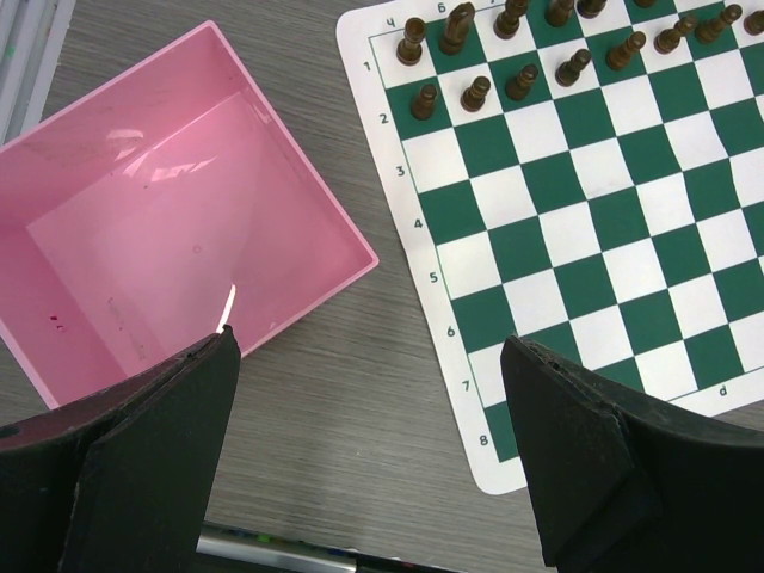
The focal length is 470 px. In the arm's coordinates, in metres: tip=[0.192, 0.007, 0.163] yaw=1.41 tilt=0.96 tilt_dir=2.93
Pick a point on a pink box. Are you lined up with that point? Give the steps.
Pink box: at (168, 215)
Going straight down, the gripper lands at: (357, 335)
Gap right in the image ≈ -0.120 m
Gap up in the image ≈ 0.075 m
Image right, in the arm's axes = (cos(yaw), sin(yaw)) = (cos(1.41), sin(1.41)) = (0.160, 0.987)
Image up, in the arm's axes = (-sin(yaw), cos(yaw)) = (-0.987, 0.160)
Move = gap right · image right + gap up · image up = -0.120 · (0.160, 0.987) + 0.075 · (-0.987, 0.160) = (-0.093, -0.106) m
Goal = tip + move = (0.192, 0.007) + (-0.093, -0.106) = (0.099, -0.099) m
Distance to move = √((-0.093)² + (-0.106)²) = 0.141 m
Lined up (within 0.02 m)? 0.141 ≥ 0.02, so no
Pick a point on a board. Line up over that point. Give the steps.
Board: at (581, 217)
Going straight down, the gripper lands at: (357, 335)
Gap right in the image ≈ 0.151 m
Gap up in the image ≈ 0.079 m
Image right, in the arm's axes = (cos(yaw), sin(yaw)) = (cos(1.41), sin(1.41)) = (0.160, 0.987)
Image up, in the arm's axes = (-sin(yaw), cos(yaw)) = (-0.987, 0.160)
Move = gap right · image right + gap up · image up = 0.151 · (0.160, 0.987) + 0.079 · (-0.987, 0.160) = (-0.054, 0.162) m
Goal = tip + move = (0.192, 0.007) + (-0.054, 0.162) = (0.138, 0.169) m
Distance to move = √((-0.054)² + 0.162²) = 0.171 m
Lined up before moving (within 0.02 m)? 0.171 ≥ 0.02, so no
